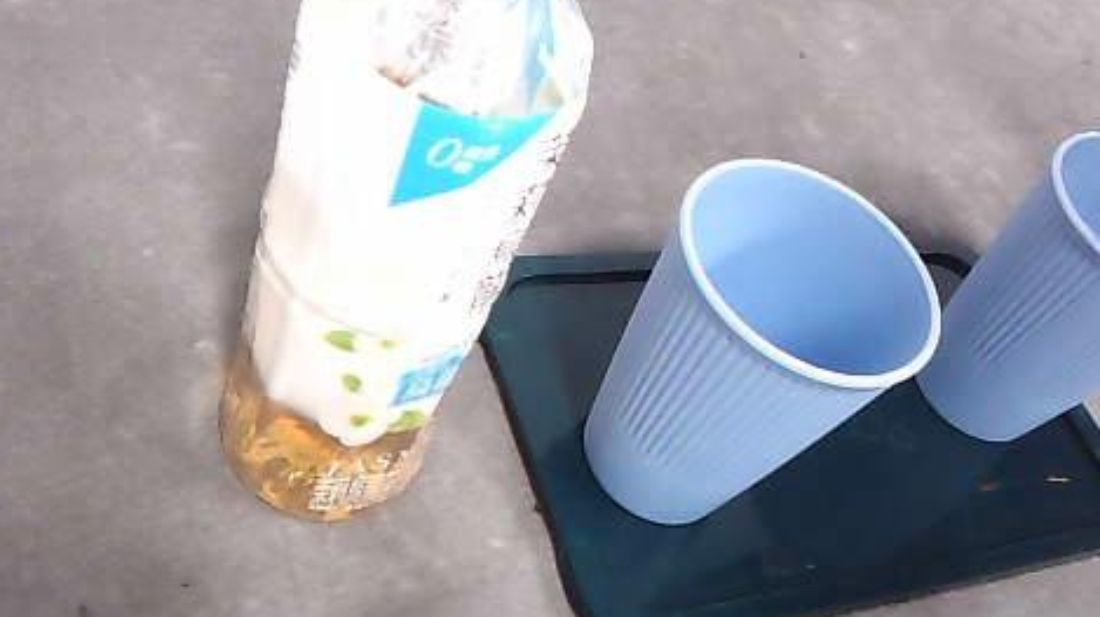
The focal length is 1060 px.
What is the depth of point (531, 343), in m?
0.395
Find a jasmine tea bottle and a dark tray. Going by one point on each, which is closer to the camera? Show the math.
Jasmine tea bottle: at (409, 205), depth ≈ 22.2 cm
Dark tray: at (805, 559), depth ≈ 38.1 cm
Comparison: 22.2 < 38.1
Closer: jasmine tea bottle
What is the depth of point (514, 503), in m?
0.363
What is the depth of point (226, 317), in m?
0.368
